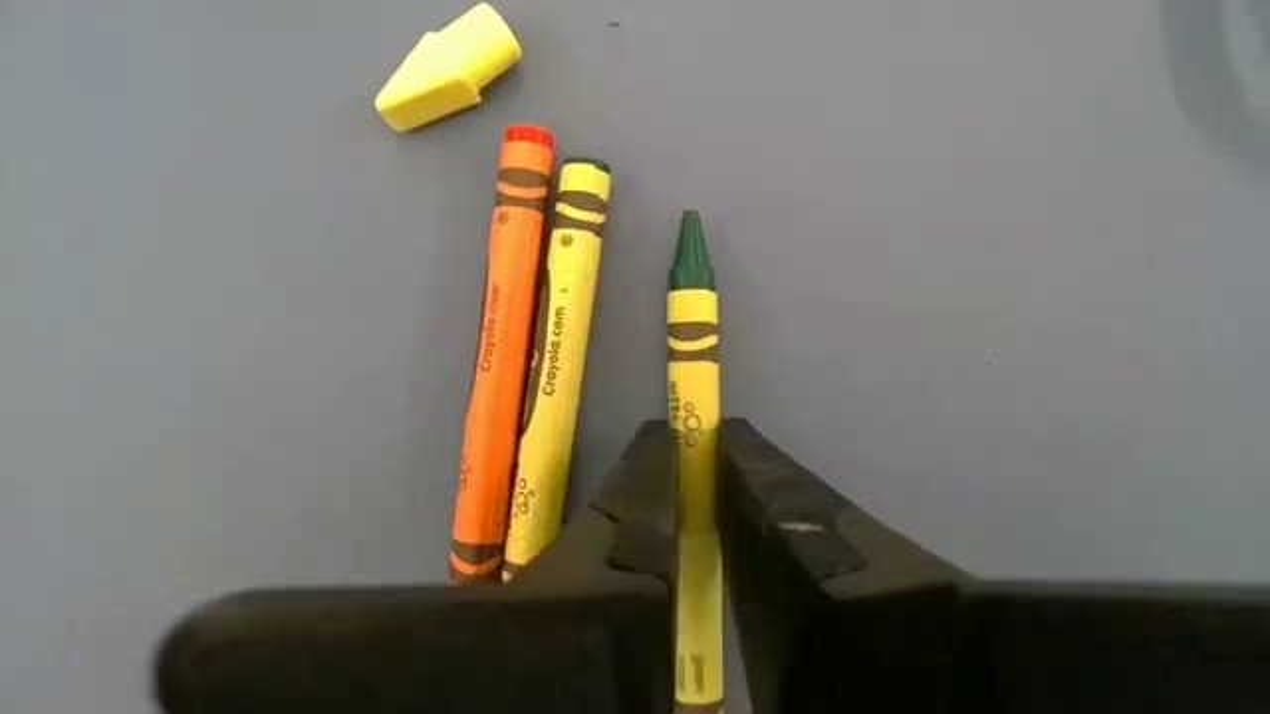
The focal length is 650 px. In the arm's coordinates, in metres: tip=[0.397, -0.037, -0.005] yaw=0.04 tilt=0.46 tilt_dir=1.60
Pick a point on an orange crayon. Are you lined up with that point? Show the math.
Orange crayon: pixel (499, 357)
Spot straight below the gripper: (695, 463)
Error right in the image ≈ -0.032 m
Error up in the image ≈ 0.016 m
Image right, in the arm's axes = (cos(yaw), sin(yaw)) = (cos(0.04), sin(0.04)) = (0.999, 0.040)
Image up, in the arm's axes = (-sin(yaw), cos(yaw)) = (-0.040, 0.999)
Move = error right × image right + error up × image up = -0.032 × (0.999, 0.040) + 0.016 × (-0.040, 0.999) = (-0.033, 0.015) m
Target = tip + move = (0.397, -0.037) + (-0.033, 0.015) = (0.364, -0.022) m
Length of the move = √((-0.033)² + 0.015²) = 0.036 m
Lined up (within 0.02 m)? 0.036 ≥ 0.02, so no
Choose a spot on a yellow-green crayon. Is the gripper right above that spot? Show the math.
Yellow-green crayon: pixel (693, 377)
Spot straight below the gripper: (695, 463)
Error right in the image ≈ -0.001 m
Error up in the image ≈ 0.014 m
Image right, in the arm's axes = (cos(yaw), sin(yaw)) = (cos(0.04), sin(0.04)) = (0.999, 0.040)
Image up, in the arm's axes = (-sin(yaw), cos(yaw)) = (-0.040, 0.999)
Move = error right × image right + error up × image up = -0.001 × (0.999, 0.040) + 0.014 × (-0.040, 0.999) = (-0.002, 0.014) m
Target = tip + move = (0.397, -0.037) + (-0.002, 0.014) = (0.395, -0.023) m
Length of the move = √((-0.002)² + 0.014²) = 0.014 m
Lined up (within 0.02 m)? 0.014 < 0.02, so yes
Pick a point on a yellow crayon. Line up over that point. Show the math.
Yellow crayon: pixel (552, 346)
Spot straight below the gripper: (695, 463)
Error right in the image ≈ -0.024 m
Error up in the image ≈ 0.019 m
Image right, in the arm's axes = (cos(yaw), sin(yaw)) = (cos(0.04), sin(0.04)) = (0.999, 0.040)
Image up, in the arm's axes = (-sin(yaw), cos(yaw)) = (-0.040, 0.999)
Move = error right × image right + error up × image up = -0.024 × (0.999, 0.040) + 0.019 × (-0.040, 0.999) = (-0.025, 0.018) m
Target = tip + move = (0.397, -0.037) + (-0.025, 0.018) = (0.372, -0.019) m
Length of the move = √((-0.025)² + 0.018²) = 0.031 m
Lined up before the move (within 0.02 m)? 0.031 ≥ 0.02, so no
